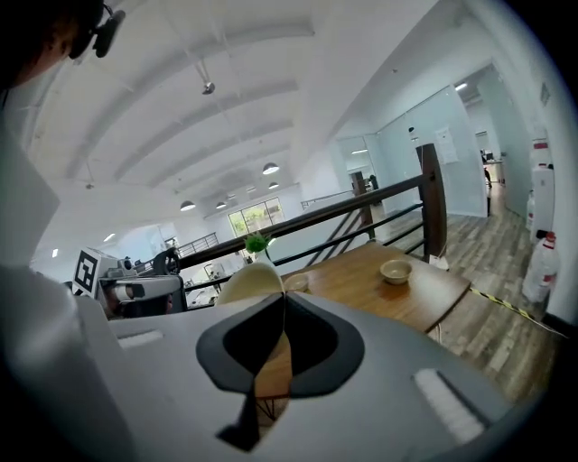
The depth of the point at (278, 254) is 2.42m.
The camera sees the point at (345, 141) at a depth of 3.40m.
The camera sees the point at (350, 291) at a depth of 0.47m.
Measured from the camera, the point at (195, 116) is 2.34m away.
Between the point at (390, 130) and the point at (201, 159), the one that lies farther from the camera is the point at (201, 159).
The estimated distance from the point at (195, 116) to the point at (350, 291) is 4.09m.
The Euclidean distance from the point at (335, 143) to the point at (390, 130) measures 1.56m.
The point at (335, 143) sits 3.13m from the camera.
